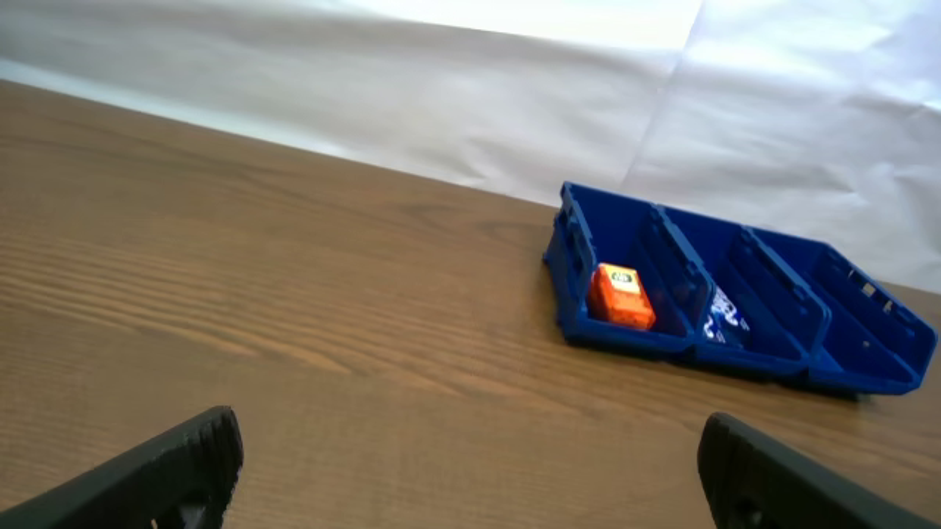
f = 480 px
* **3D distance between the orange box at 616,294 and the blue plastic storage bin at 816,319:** 6 inches.
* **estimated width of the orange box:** 2 inches.
